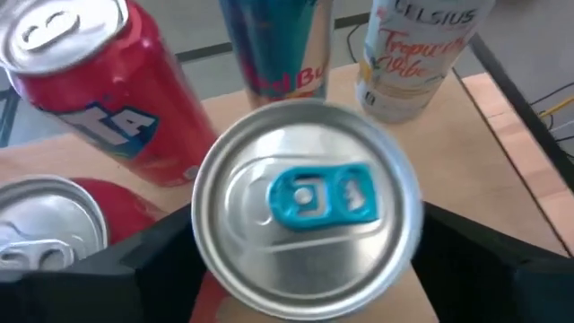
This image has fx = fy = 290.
the Red Bull distance from lens: 13.2 cm
jaw tip to the Celsius distance: 10.9 cm
the Red Bull alignment move from the tool axis: left by 1.6 cm; up by 5.5 cm
